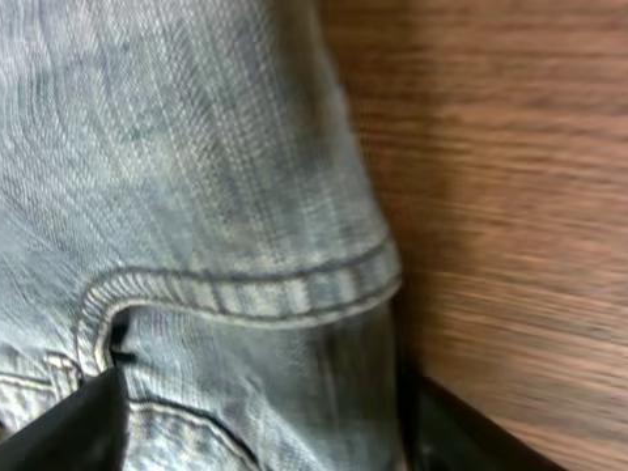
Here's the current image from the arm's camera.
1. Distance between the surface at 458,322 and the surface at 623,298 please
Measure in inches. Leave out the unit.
1.1
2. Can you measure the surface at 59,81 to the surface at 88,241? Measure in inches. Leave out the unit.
1.4
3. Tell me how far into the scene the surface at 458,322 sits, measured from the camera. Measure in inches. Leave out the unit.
3.4
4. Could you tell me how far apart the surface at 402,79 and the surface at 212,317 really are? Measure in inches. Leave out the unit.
2.4
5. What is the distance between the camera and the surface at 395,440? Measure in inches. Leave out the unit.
3.8
